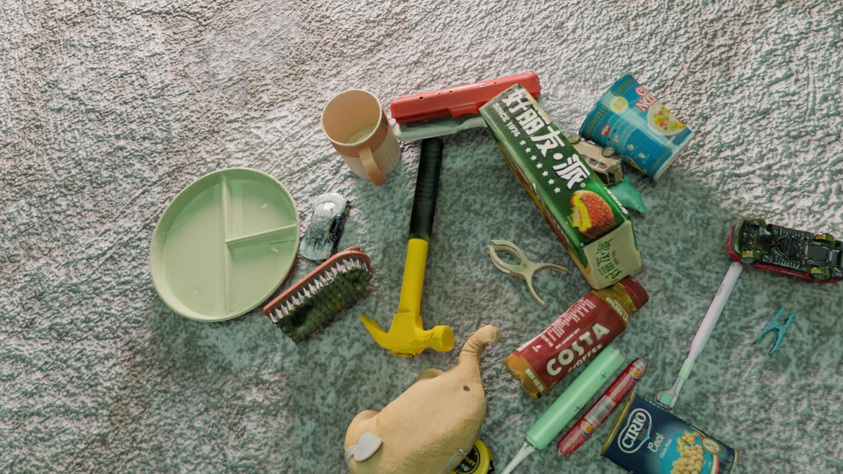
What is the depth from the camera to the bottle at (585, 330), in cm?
68.4
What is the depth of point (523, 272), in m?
0.72
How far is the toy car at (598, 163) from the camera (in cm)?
74.5
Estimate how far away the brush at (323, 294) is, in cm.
77.5
